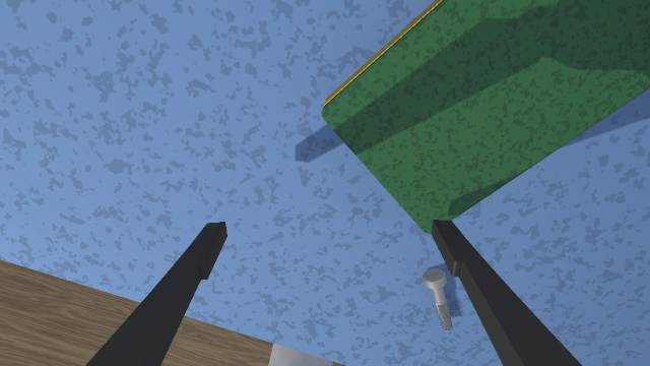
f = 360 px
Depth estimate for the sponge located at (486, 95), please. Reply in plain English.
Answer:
Estimated at 0.128m.
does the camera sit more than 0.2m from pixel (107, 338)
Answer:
Yes
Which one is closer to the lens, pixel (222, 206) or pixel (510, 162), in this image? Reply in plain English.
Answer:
Pixel (510, 162) is nearer the lens.
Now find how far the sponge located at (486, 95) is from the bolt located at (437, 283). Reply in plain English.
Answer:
Straight line: 0.095m.
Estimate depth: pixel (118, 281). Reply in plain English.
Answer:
0.200m or so.
